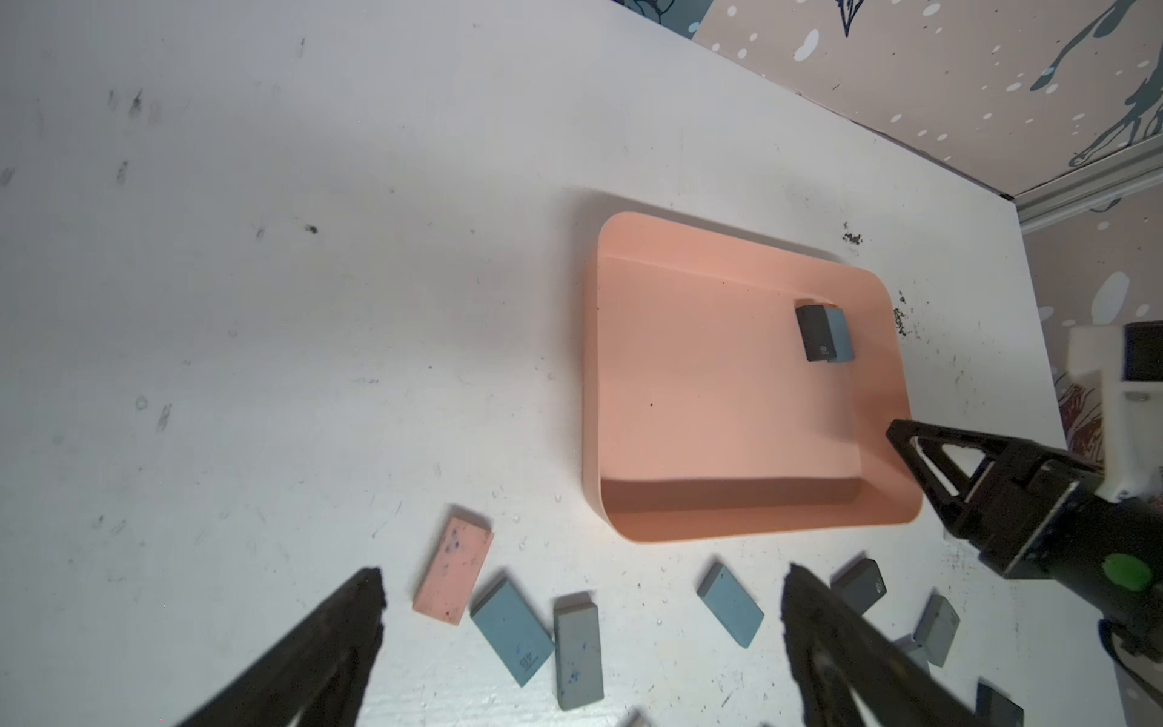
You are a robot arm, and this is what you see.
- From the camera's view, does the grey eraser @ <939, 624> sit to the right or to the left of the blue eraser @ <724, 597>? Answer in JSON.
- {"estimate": "right"}
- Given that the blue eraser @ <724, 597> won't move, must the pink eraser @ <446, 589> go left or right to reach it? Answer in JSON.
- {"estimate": "right"}
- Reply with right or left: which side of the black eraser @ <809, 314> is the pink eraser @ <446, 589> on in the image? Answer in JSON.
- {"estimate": "left"}
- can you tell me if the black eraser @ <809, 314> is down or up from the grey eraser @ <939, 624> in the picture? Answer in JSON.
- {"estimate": "up"}
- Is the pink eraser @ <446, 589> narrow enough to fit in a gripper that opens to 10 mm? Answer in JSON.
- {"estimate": false}
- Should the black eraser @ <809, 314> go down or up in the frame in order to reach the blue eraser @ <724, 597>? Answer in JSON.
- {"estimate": "down"}
